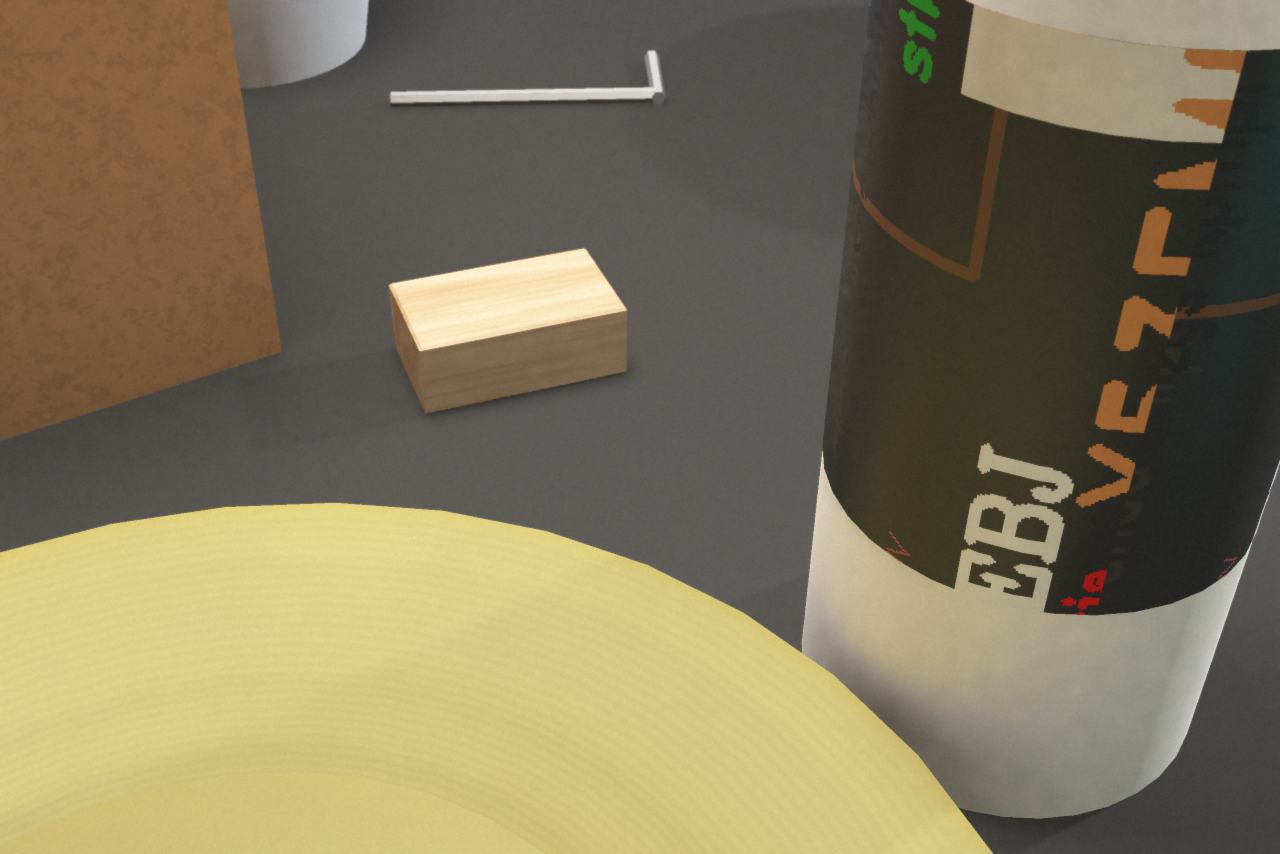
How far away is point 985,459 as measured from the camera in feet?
0.595

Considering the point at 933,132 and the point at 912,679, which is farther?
the point at 912,679

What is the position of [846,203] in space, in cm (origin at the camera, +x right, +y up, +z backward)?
(4.8, 5.2, -35.6)

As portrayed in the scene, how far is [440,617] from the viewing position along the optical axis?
0.228 meters

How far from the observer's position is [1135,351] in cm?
16.7

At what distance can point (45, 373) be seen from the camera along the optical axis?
27.9 centimetres

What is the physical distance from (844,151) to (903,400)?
7.98 inches

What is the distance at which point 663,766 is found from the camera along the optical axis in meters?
0.208

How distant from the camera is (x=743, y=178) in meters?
0.365

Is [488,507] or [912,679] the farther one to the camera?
[488,507]

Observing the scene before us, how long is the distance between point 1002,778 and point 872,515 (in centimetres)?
4.4

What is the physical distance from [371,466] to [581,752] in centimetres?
8.5

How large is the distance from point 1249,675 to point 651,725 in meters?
0.097

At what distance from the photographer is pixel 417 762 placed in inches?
8.48

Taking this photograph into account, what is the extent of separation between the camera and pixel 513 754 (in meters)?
0.214

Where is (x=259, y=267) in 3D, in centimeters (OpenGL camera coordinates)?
(-7.3, 3.1, -29.2)

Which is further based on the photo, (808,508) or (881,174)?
(808,508)

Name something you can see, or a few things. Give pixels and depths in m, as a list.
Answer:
- hex key (541, 94): 0.394 m
